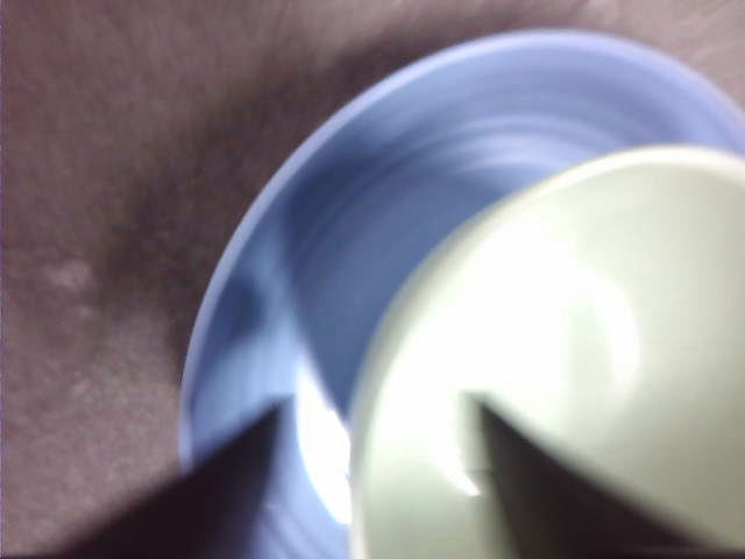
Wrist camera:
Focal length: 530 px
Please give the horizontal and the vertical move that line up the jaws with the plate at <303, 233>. left 0.8in / up 1.3in
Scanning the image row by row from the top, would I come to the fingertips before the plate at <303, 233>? no
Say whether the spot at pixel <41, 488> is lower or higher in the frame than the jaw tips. lower
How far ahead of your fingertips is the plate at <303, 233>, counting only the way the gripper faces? about 1.1in
